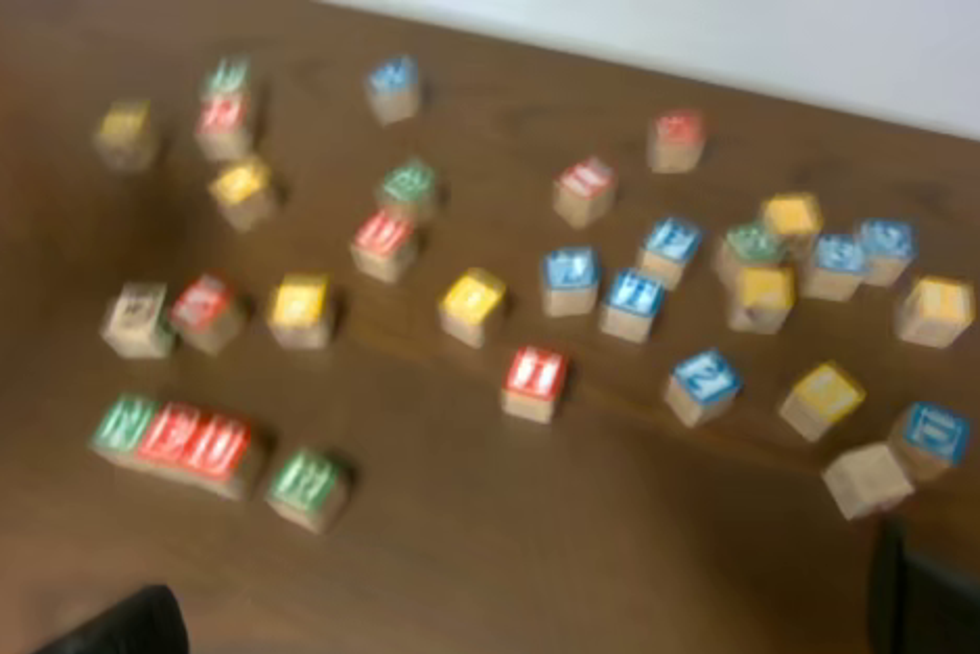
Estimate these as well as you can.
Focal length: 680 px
**Would the blue-faced cube at (571, 274) go between two walls 9 centimetres apart?**
yes

**Length of the straight line joining the yellow-faced cube at (932, 320) and the blue-faced cube at (571, 274) (centimeters)? A rough figure will do. Spell it out.**
twenty-four centimetres

